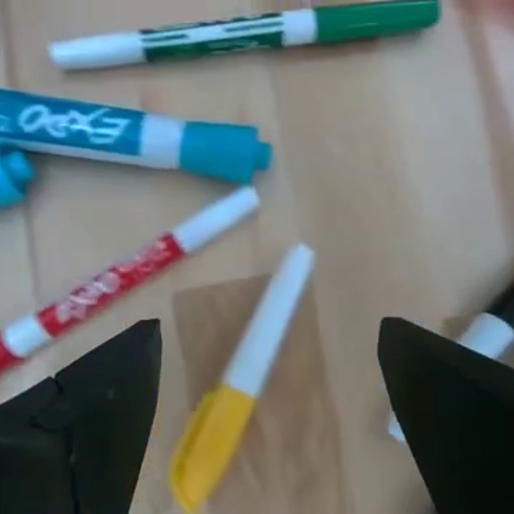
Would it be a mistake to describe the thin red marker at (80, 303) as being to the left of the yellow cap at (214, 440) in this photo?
no
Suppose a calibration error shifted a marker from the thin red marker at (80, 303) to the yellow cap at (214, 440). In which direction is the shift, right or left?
right
